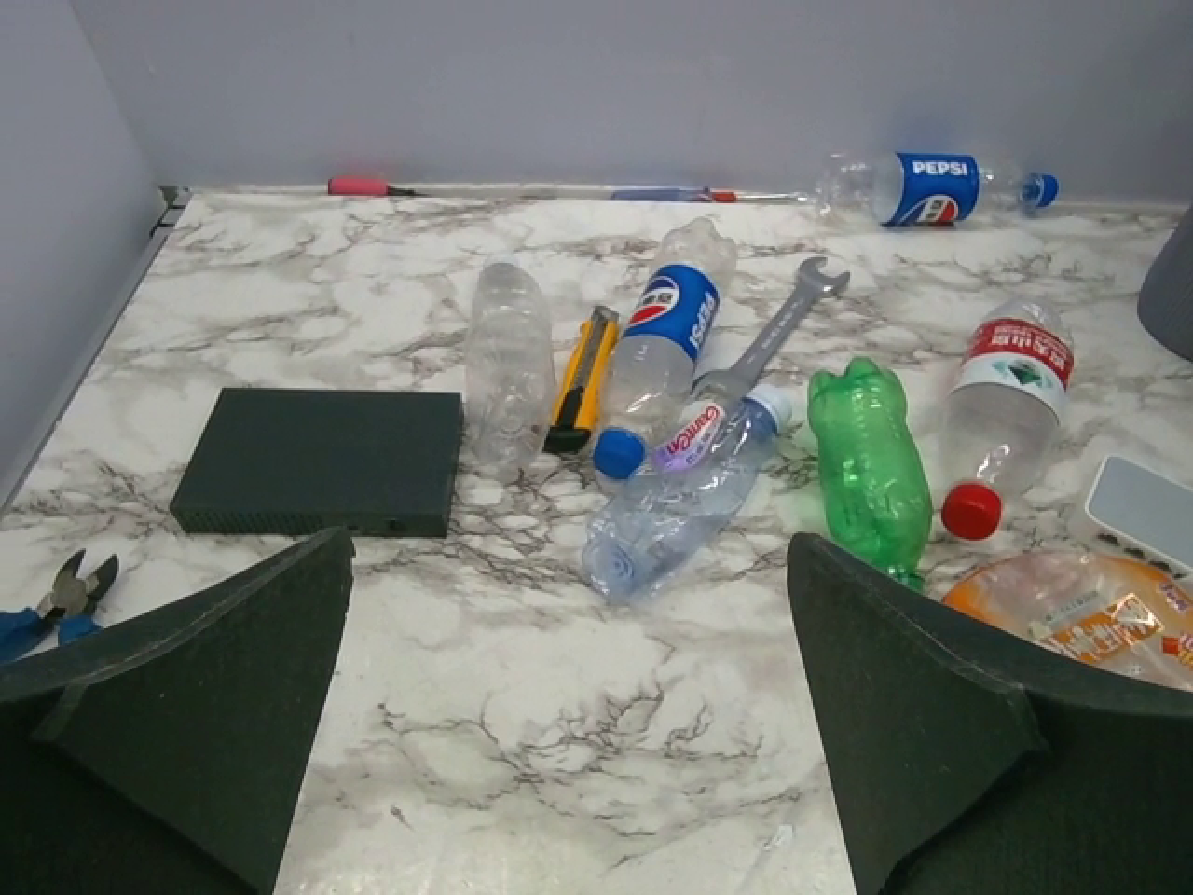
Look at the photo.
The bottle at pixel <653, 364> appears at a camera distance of 0.480 meters.
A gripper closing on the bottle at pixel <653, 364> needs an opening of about 0.052 meters.
